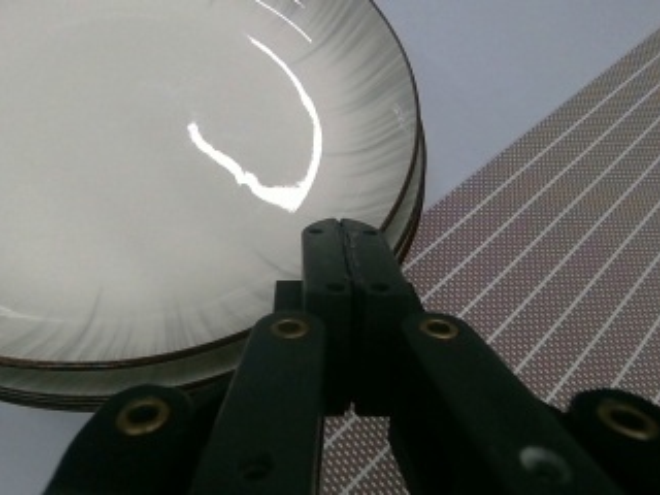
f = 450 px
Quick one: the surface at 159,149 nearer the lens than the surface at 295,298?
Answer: No.
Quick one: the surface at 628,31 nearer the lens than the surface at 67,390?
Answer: No.
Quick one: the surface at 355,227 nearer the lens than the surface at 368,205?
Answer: Yes.
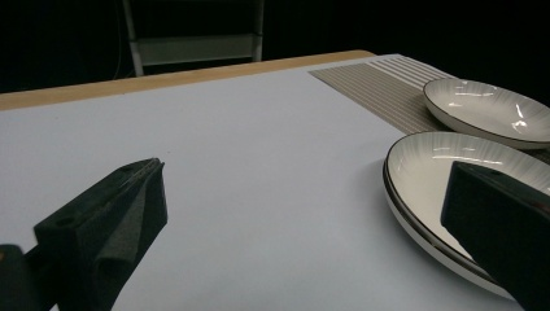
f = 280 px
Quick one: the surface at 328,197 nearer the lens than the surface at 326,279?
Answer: No.
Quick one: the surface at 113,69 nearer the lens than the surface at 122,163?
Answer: No.
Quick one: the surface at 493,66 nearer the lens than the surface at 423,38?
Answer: Yes.
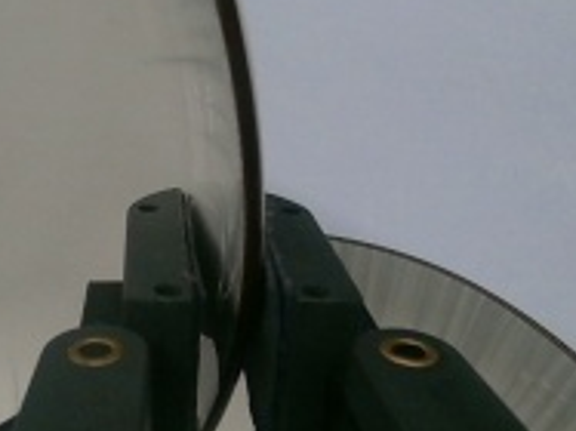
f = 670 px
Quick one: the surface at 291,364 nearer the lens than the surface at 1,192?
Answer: Yes.
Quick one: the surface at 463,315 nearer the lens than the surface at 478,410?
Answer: No.
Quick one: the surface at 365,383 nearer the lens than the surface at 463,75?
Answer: Yes.
